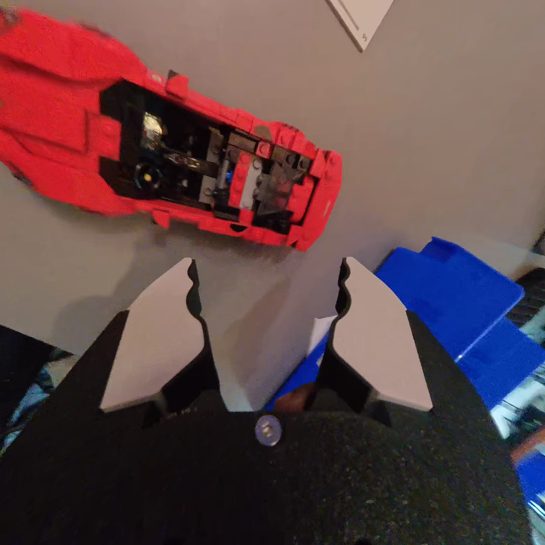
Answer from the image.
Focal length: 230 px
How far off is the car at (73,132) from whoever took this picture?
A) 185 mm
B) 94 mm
B
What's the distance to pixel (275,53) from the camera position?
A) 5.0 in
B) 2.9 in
A
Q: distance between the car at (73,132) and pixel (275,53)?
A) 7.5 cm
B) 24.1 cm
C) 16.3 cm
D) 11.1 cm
D
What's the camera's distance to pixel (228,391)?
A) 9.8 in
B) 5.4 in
A
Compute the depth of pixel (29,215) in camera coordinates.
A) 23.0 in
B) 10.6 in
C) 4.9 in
C
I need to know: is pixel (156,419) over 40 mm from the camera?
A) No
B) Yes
B
